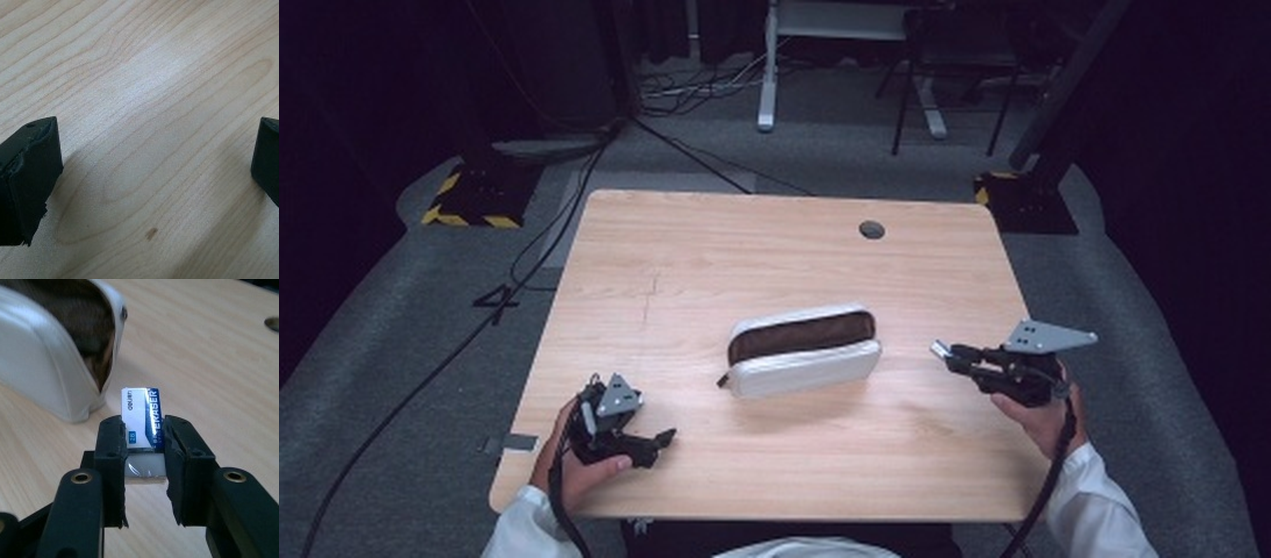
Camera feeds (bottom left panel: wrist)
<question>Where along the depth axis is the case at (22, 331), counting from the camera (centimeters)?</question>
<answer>roughly 15.2 cm</answer>
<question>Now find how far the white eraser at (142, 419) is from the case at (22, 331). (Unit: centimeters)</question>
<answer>roughly 10.9 cm</answer>
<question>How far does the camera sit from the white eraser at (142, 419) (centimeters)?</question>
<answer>roughly 9.4 cm</answer>
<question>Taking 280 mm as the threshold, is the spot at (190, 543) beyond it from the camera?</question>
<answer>no</answer>
